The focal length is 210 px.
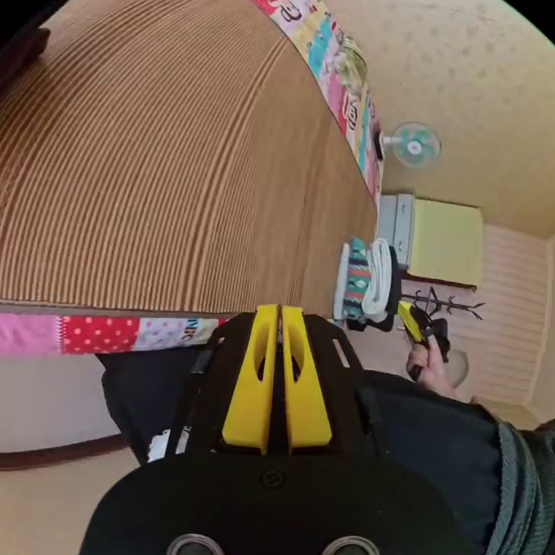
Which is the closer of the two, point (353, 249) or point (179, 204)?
point (179, 204)

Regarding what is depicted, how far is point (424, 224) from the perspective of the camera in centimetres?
218.6

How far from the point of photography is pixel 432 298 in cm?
223.9

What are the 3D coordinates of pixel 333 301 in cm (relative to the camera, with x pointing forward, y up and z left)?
(95.3, -10.5, -26.0)

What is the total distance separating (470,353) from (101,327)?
323.5cm

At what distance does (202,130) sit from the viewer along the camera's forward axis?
33.5 centimetres

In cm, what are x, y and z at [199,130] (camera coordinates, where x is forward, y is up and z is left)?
(32.8, 27.2, 14.1)

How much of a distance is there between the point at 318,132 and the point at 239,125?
0.389 meters

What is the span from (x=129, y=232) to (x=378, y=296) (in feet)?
2.934

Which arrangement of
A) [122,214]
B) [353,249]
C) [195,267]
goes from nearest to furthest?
[122,214] → [195,267] → [353,249]

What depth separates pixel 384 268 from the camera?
86.4 cm

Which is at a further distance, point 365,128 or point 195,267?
point 365,128

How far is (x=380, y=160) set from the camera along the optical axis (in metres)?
1.456

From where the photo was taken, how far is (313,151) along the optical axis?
2.135 ft

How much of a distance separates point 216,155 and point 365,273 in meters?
0.761

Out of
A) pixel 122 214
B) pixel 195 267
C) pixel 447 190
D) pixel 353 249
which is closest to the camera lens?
pixel 122 214

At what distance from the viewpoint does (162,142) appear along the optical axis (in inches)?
11.09

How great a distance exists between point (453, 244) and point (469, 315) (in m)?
0.910

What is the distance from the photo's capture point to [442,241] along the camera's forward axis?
206.1 centimetres

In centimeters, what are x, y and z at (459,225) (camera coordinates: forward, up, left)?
(193.4, 70.1, -211.2)

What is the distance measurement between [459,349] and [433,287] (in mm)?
883

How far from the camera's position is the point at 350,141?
3.021ft

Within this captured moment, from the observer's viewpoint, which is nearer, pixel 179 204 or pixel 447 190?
pixel 179 204
